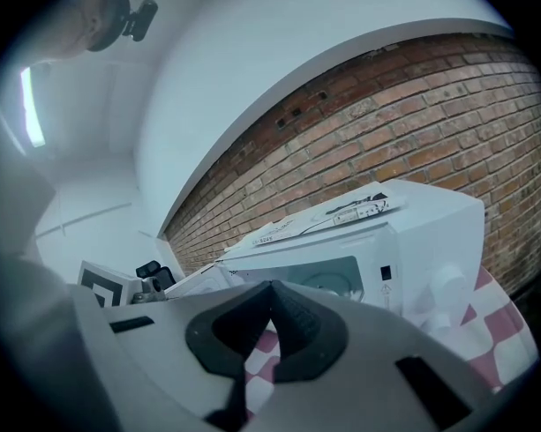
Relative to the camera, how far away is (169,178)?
0.861 metres

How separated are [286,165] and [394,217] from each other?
0.476m

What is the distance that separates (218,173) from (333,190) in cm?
64.1

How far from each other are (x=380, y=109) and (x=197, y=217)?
1285mm

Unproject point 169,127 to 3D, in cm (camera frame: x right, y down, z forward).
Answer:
(-70.7, -61.9, 70.8)

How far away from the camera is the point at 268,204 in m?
0.627

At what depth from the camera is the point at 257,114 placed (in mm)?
448

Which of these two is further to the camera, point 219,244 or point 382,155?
point 219,244

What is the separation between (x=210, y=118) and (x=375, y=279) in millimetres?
746

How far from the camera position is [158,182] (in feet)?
3.419

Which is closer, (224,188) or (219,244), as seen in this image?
(224,188)

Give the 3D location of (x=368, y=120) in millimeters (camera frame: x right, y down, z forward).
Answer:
(320, -318, 322)

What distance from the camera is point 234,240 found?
0.852 meters

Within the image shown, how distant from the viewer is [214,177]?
78.8 cm

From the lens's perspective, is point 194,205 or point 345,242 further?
point 194,205

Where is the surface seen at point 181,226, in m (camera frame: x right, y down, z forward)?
(-0.979, 0.110, 1.319)

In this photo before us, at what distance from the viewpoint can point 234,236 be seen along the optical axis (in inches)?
33.09

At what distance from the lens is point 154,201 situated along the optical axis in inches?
49.65

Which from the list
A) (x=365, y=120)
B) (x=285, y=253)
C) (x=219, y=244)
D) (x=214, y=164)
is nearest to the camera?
(x=285, y=253)

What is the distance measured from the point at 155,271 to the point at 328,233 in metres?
2.123

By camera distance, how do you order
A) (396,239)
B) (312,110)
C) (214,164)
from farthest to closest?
(214,164) > (312,110) > (396,239)

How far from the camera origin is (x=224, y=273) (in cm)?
30.0

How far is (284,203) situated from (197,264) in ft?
4.434
